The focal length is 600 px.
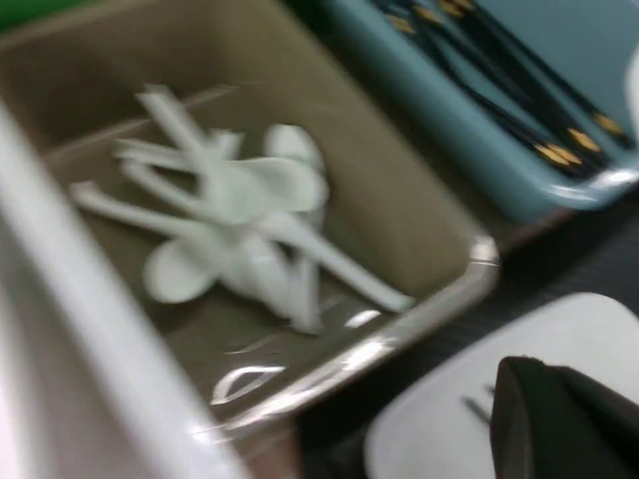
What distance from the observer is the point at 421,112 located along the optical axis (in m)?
0.463

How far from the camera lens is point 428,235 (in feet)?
1.250

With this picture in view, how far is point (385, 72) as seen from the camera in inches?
18.27

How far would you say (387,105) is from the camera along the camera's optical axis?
511 millimetres

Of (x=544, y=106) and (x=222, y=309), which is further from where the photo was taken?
(x=544, y=106)

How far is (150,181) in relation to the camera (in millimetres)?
426

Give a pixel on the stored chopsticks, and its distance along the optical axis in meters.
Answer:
(560, 154), 0.512 meters

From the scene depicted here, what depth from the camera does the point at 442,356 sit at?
411mm

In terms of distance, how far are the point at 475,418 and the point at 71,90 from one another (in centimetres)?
35.4

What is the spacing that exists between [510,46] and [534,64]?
2.9 cm

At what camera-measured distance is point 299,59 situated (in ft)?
1.345

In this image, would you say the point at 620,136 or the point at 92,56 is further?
the point at 620,136

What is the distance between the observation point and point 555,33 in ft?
1.828

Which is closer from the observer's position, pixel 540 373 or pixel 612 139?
pixel 540 373

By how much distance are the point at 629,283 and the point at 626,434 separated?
428 millimetres

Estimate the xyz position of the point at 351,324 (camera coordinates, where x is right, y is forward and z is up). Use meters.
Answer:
(0.022, 0.411, -0.059)

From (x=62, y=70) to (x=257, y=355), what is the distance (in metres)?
0.231

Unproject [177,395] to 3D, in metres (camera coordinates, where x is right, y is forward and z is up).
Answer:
(-0.057, 0.241, -0.063)
